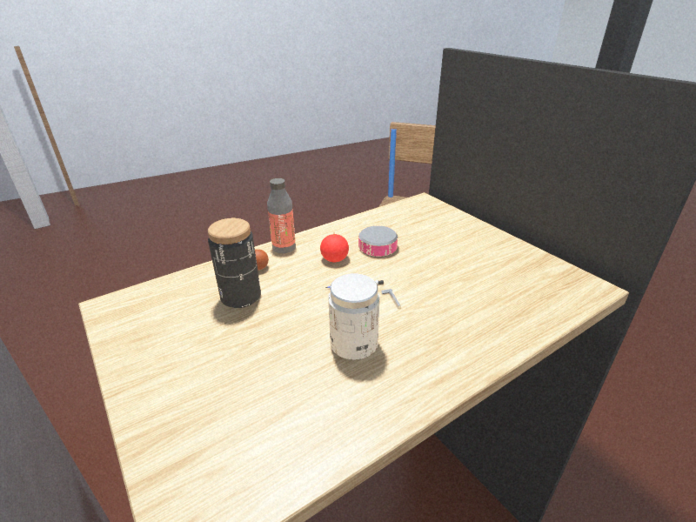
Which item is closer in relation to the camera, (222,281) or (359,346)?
(359,346)

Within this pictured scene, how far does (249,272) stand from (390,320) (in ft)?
0.849

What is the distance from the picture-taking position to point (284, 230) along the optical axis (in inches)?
36.01

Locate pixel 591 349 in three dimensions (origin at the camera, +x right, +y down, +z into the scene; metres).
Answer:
(0.536, 0.195, 0.956)

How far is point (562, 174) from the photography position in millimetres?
884

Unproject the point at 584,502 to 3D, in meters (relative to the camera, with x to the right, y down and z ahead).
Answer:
(0.771, 0.788, 1.416)

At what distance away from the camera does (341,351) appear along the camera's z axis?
2.187 feet

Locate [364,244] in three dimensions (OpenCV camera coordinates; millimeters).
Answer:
(36, -34, 920)

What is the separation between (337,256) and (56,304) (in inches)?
83.18

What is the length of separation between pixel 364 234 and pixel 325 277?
0.463 ft

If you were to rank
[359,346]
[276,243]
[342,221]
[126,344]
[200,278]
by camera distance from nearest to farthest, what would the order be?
1. [359,346]
2. [126,344]
3. [200,278]
4. [276,243]
5. [342,221]

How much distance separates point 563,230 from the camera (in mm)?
922

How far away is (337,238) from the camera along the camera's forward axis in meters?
0.886

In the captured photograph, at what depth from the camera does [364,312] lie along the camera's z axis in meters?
0.622

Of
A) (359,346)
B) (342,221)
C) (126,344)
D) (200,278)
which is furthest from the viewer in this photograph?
(342,221)

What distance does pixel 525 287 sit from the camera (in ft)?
2.728

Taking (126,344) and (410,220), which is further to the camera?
(410,220)

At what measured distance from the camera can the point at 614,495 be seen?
1.434 m

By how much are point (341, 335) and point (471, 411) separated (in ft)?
3.047

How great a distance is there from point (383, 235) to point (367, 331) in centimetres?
33.5

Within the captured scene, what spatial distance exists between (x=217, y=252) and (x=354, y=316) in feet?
0.859

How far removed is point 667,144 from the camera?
715 millimetres
